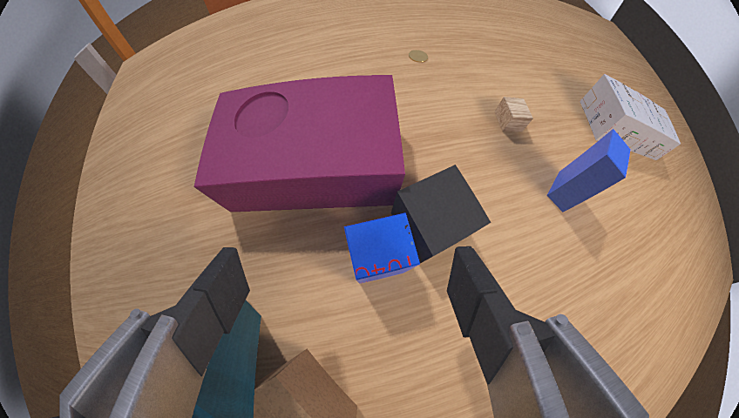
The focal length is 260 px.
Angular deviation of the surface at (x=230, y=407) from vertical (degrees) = 0
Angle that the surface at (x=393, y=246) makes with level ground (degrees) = 0
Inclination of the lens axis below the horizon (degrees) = 72
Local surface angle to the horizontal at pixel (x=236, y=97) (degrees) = 0
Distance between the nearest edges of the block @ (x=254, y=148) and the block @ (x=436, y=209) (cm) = 0.4
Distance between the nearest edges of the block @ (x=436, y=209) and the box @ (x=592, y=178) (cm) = 10.5
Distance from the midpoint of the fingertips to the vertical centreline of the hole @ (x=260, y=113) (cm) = 13.4
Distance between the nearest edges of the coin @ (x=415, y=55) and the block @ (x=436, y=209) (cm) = 16.6
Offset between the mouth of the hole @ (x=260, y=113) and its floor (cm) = 0.3
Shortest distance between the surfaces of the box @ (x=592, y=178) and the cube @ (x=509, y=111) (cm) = 6.0
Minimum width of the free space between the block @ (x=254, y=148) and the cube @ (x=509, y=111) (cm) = 12.1
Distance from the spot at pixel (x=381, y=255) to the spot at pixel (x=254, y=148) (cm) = 11.2
